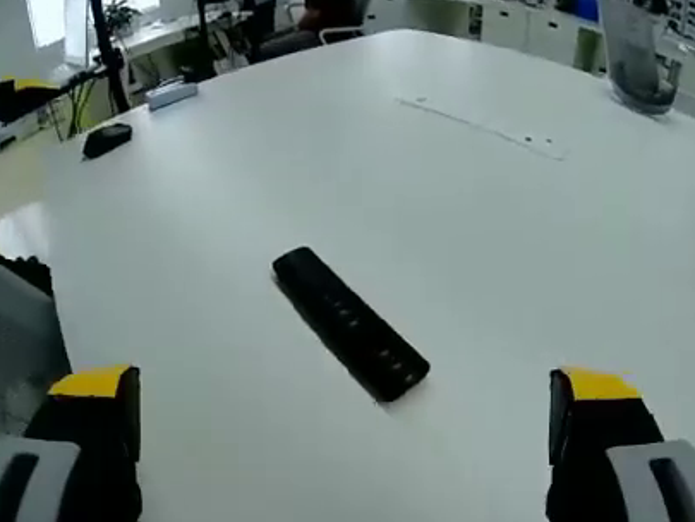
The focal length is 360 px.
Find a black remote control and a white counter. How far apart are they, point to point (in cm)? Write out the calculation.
Black remote control: at (350, 323), depth ≈ 24.4 cm
White counter: at (520, 261), depth ≈ 29.5 cm
Offset in the image plane ≈ 15.7 cm
Depth offset = 29.5 − 24.4 = 5.1 cm
Total distance = √(offset in the image plane² + depth offset²) = √(15.7² + 5.1²) = 16.5 cm
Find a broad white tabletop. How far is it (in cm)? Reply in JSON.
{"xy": [486, 227], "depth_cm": 33.4}
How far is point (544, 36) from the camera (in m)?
2.03
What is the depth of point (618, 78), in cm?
61.3
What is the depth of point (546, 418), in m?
0.18
